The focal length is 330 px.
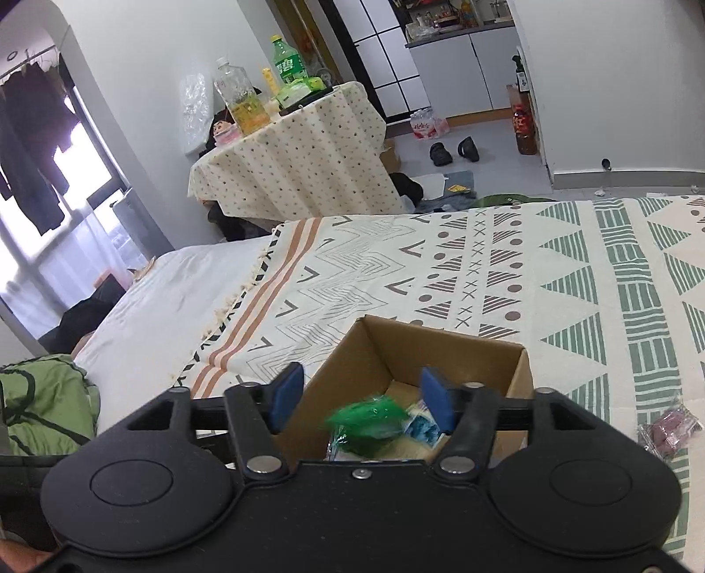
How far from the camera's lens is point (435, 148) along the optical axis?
1874 millimetres

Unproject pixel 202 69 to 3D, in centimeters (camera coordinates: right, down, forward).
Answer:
(-87.4, -120.3, 134.1)

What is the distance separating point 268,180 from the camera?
76.5cm

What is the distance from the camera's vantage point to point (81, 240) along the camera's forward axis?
1904mm

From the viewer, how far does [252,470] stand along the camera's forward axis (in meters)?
0.053

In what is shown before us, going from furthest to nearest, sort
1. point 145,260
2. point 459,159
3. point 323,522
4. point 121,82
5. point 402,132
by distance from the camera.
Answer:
point 402,132
point 145,260
point 459,159
point 121,82
point 323,522

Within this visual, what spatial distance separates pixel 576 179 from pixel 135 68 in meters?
2.216

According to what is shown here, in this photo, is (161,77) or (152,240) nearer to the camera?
(161,77)

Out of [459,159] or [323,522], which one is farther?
[459,159]

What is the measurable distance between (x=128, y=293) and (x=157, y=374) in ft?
2.308

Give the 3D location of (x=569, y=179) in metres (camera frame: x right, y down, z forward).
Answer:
(0.952, -0.508, 1.230)

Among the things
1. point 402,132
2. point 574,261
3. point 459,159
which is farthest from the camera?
point 402,132

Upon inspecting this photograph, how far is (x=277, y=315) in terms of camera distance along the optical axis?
554 millimetres

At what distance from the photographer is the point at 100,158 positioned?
79.27 inches

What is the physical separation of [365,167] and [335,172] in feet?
0.348

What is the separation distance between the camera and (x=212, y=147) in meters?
1.354

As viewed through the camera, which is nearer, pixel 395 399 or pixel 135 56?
pixel 395 399

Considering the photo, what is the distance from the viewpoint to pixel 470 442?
0.063m

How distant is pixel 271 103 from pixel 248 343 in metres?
0.705

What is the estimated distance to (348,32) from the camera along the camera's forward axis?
246.9cm

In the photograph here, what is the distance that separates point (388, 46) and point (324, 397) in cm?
325.3

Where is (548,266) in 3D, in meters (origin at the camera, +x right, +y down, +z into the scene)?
(0.248, -0.032, 0.385)

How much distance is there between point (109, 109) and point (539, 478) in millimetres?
1820
